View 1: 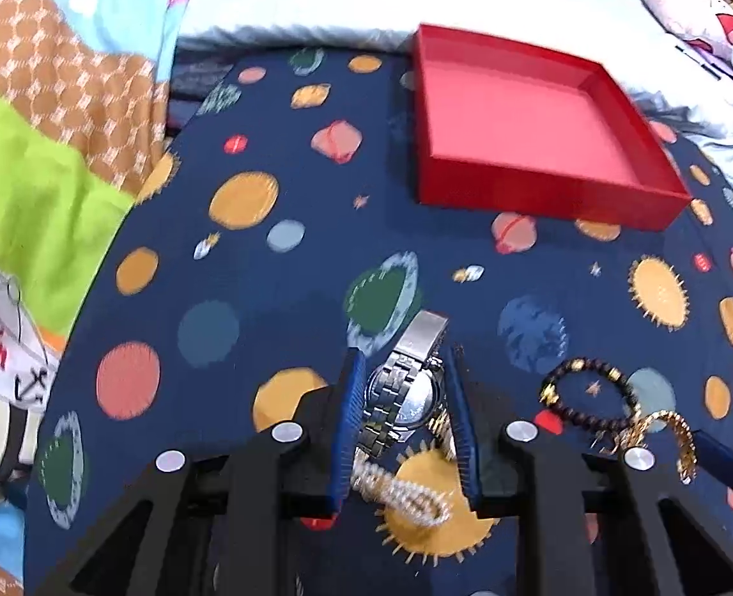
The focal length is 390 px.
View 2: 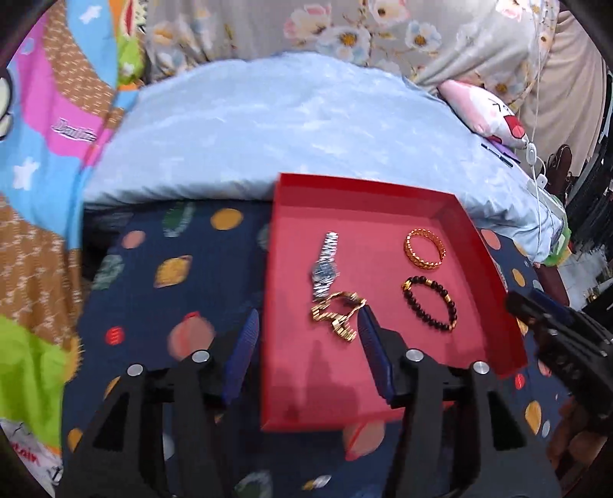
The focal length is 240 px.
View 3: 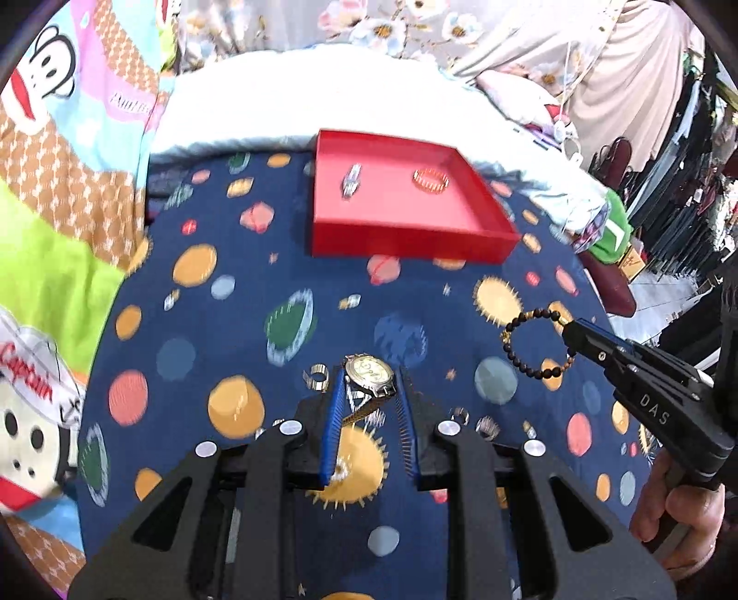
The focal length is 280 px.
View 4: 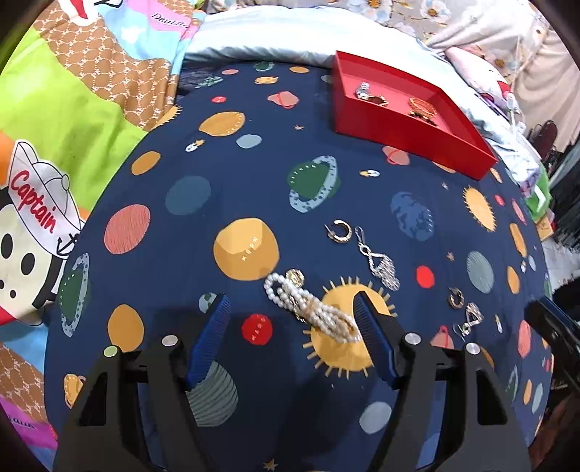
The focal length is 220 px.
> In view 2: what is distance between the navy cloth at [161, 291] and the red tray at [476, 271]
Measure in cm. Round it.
about 35 centimetres
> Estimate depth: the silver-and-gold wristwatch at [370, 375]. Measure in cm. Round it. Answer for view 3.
about 12 centimetres
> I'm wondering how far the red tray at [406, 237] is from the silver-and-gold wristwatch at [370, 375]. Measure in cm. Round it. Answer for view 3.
about 20 centimetres
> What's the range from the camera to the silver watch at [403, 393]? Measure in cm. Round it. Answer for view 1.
about 12 centimetres
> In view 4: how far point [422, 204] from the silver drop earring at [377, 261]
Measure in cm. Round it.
about 9 centimetres
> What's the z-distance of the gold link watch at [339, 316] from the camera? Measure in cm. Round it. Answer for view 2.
about 20 centimetres
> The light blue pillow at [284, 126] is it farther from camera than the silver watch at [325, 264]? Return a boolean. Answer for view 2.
true
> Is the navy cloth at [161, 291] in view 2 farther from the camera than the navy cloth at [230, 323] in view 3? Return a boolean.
false
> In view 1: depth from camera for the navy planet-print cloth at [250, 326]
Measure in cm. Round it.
about 23 centimetres
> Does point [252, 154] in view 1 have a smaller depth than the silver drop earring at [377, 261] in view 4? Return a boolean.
false
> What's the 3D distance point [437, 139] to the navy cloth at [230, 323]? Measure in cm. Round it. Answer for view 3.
about 48 centimetres
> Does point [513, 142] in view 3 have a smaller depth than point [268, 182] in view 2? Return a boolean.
false
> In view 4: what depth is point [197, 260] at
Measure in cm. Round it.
about 15 centimetres
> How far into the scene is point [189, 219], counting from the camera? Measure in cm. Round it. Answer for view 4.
about 16 centimetres
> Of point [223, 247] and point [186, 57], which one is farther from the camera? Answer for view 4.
point [186, 57]
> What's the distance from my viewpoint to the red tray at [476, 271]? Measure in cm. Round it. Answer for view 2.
about 23 centimetres
